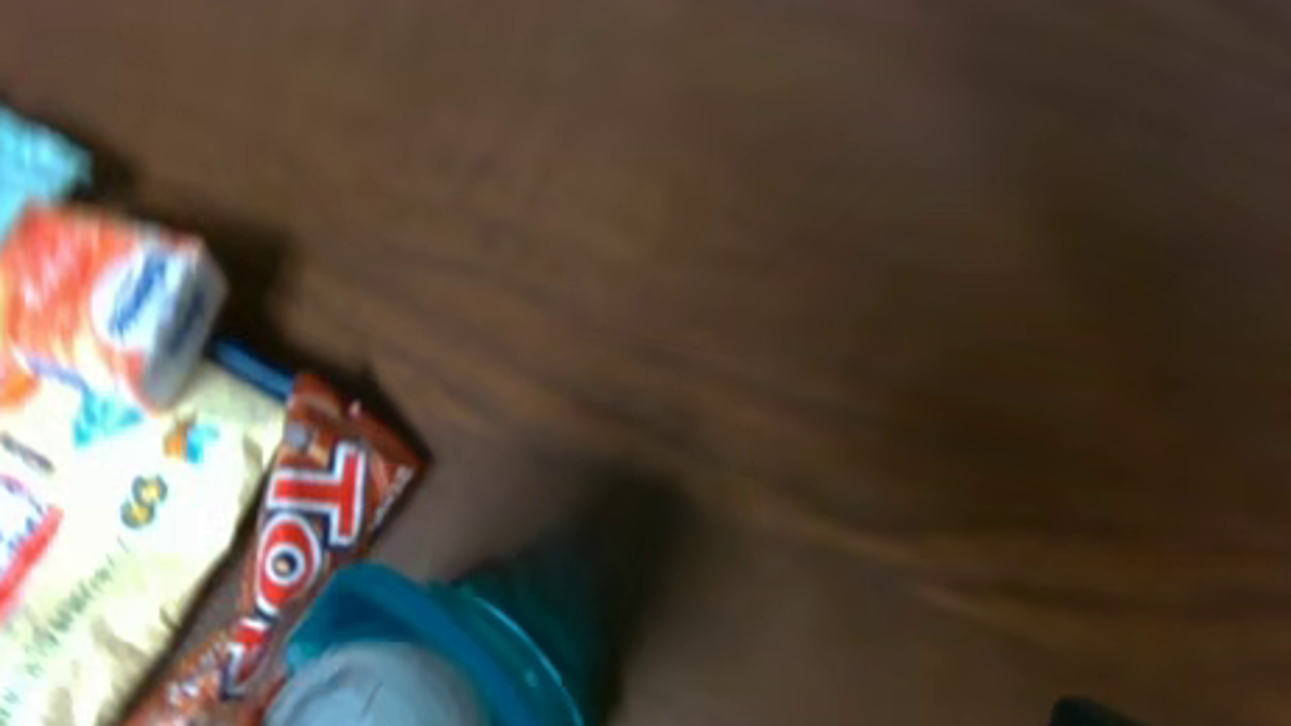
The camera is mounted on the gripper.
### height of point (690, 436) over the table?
Point (690, 436) is 0 millimetres above the table.

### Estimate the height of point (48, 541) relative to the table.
Point (48, 541) is 30 millimetres above the table.

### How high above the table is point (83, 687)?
Point (83, 687) is 26 millimetres above the table.

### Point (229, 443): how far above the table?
Point (229, 443) is 26 millimetres above the table.

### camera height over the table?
The lens's height over the table is 311 millimetres.

